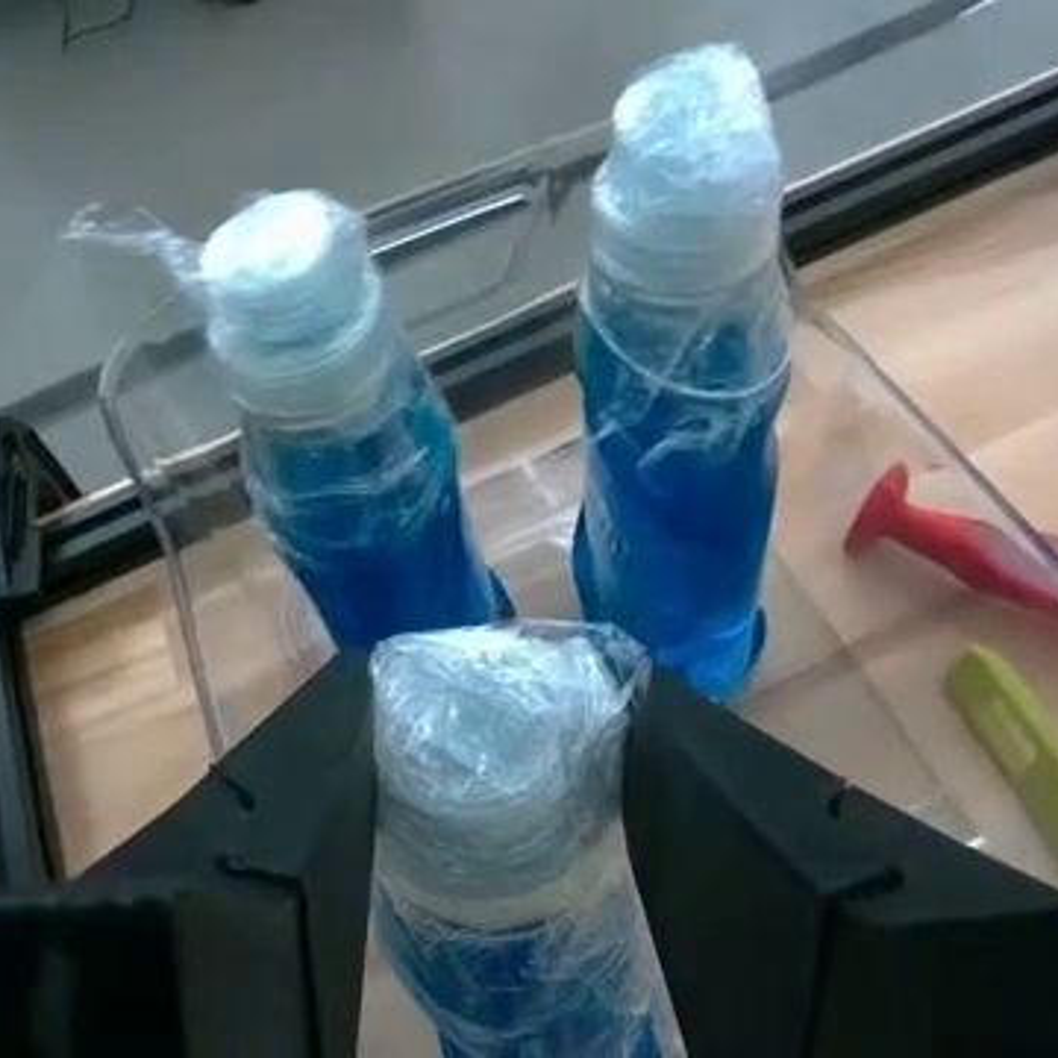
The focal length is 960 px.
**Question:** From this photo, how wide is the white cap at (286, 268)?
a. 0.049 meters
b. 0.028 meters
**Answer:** b

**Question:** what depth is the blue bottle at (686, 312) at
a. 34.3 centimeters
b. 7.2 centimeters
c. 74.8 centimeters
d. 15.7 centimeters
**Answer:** d

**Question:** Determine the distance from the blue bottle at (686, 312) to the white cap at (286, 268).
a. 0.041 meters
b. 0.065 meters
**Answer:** b

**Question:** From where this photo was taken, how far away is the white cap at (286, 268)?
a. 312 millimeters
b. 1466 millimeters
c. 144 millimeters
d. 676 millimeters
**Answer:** c

